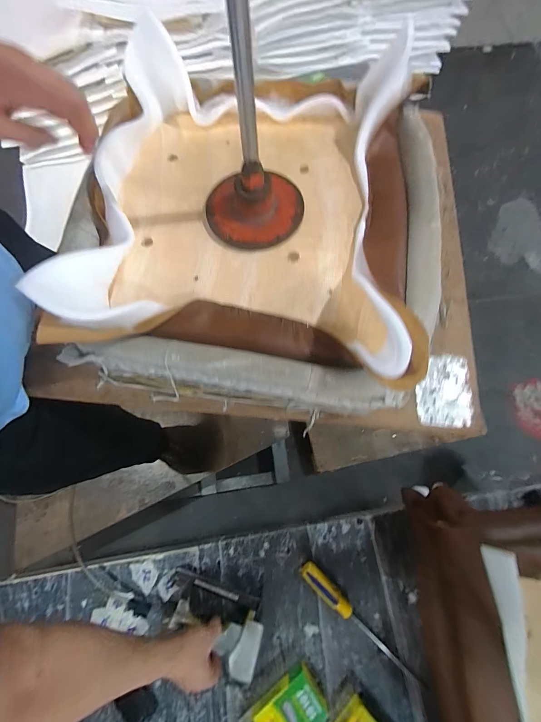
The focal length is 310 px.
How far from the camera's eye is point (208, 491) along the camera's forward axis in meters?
1.247

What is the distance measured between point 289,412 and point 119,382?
24.5cm

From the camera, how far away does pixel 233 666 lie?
0.509 metres

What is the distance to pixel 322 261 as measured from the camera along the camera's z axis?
17.38 inches

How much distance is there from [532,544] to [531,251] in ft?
5.967

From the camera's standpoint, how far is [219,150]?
1.688 ft

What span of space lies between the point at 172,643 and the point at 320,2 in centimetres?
232.3

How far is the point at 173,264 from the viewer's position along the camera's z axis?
0.450 metres

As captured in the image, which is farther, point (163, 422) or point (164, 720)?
point (163, 422)

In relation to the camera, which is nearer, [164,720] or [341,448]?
[164,720]

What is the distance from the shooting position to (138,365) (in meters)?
0.403

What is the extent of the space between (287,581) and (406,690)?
259 millimetres

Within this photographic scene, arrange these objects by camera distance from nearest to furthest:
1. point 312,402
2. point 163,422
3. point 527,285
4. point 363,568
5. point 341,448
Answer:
1. point 312,402
2. point 363,568
3. point 163,422
4. point 341,448
5. point 527,285

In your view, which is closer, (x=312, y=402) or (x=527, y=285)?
(x=312, y=402)

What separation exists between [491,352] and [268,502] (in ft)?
4.317

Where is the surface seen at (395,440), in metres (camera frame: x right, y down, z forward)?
(0.521, 0.332, 1.271)

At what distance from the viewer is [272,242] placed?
1.460ft

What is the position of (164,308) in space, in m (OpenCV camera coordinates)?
(-0.145, -0.072, 0.415)

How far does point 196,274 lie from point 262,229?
0.377ft

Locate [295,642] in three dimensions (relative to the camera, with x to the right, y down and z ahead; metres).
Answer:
(0.045, 0.515, 0.558)

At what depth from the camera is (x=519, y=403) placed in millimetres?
1428

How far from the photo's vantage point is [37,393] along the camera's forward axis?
1.441 ft

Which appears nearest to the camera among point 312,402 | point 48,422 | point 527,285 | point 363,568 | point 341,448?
point 312,402
